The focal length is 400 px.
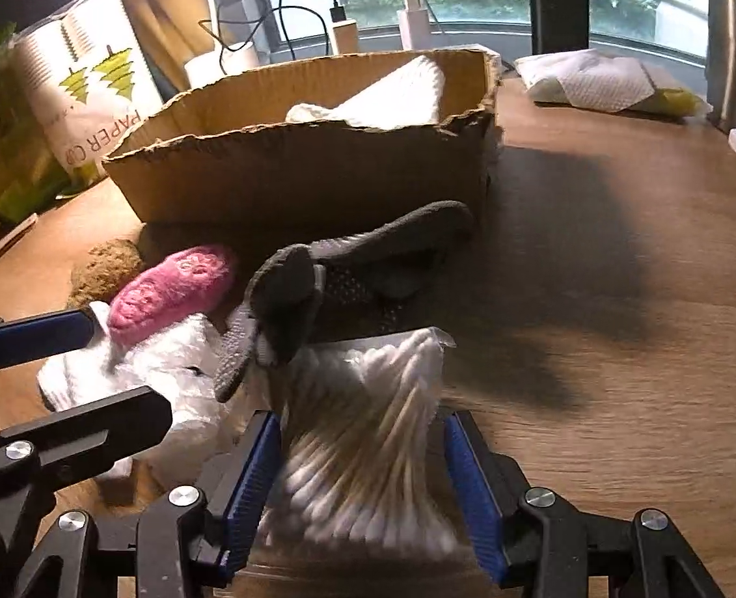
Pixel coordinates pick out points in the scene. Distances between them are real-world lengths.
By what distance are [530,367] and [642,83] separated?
0.308 meters

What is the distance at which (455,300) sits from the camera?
0.177 metres

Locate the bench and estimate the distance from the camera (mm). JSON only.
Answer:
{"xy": [661, 306], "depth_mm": 150}

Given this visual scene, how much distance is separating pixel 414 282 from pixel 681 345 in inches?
4.87

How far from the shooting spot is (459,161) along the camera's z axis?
16.5cm

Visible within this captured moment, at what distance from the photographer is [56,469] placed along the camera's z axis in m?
0.067

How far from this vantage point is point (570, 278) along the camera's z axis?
0.563 feet

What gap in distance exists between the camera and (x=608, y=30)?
4.453ft

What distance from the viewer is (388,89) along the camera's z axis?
9.38 inches

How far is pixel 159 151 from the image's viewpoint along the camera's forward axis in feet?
0.668

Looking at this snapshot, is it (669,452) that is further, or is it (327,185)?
(327,185)

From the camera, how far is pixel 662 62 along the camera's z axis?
3.993 feet

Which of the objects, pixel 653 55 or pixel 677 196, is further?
pixel 653 55

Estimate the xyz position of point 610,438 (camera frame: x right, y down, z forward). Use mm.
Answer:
(88, 50, 119)

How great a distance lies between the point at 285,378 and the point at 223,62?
43.0 cm

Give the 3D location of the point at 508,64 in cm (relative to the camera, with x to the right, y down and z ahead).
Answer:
(15.5, -25.9, 36.8)

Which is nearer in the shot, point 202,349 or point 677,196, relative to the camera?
point 202,349

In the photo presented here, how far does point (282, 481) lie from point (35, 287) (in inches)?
12.34
